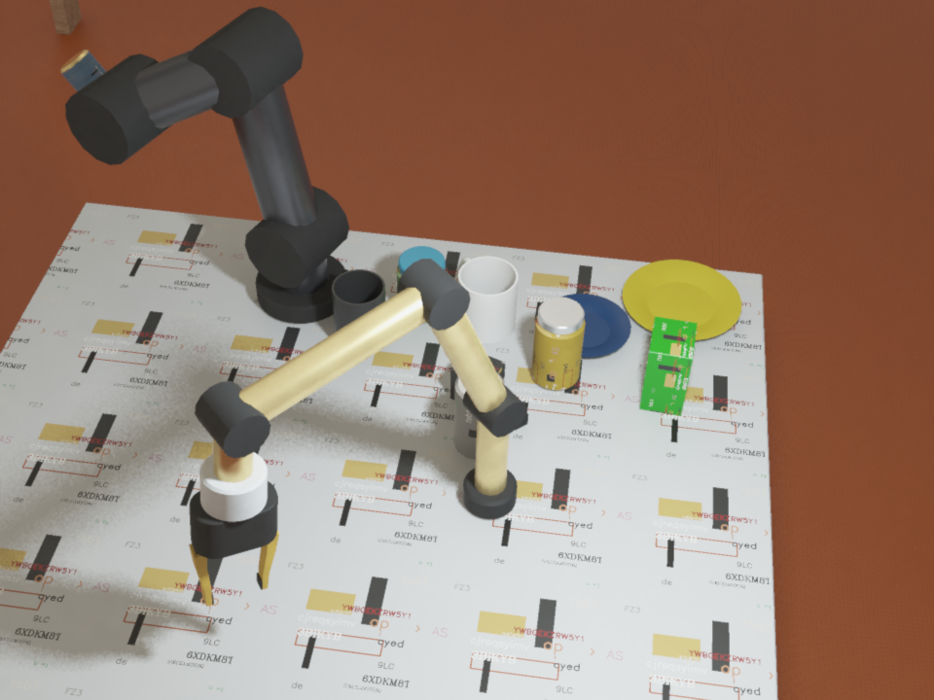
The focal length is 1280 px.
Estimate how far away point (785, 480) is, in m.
2.776
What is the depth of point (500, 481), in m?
1.654
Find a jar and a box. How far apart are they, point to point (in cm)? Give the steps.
Jar: pixel (557, 343), depth ~ 177.7 cm
Box: pixel (668, 366), depth ~ 175.6 cm
Gap across the image ~ 15.4 cm
Depth gap = 177.7 - 175.6 = 2.1 cm
Total distance = sqrt(gap across the image**2 + depth gap**2) = sqrt(15.4**2 + 2.1**2) = 15.5 cm
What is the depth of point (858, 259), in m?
3.308
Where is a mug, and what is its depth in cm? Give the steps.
Location: (490, 308)
Edge pixels: (488, 257), (488, 342)
Size in pixels = 342 - 257 = 85 px
Physical size ~ 12.9 cm
Distance from the camera = focal length * physical size / size in pixels = 1280 * 12.9 / 85 = 194.3 cm
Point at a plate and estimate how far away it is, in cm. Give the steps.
Location: (682, 297)
Edge pixels: (624, 287), (740, 309)
Size in pixels = sqrt((740 - 624)**2 + (309 - 287)**2) = 118 px
Physical size ~ 18.2 cm
Distance from the camera = focal length * physical size / size in pixels = 1280 * 18.2 / 118 = 197.4 cm
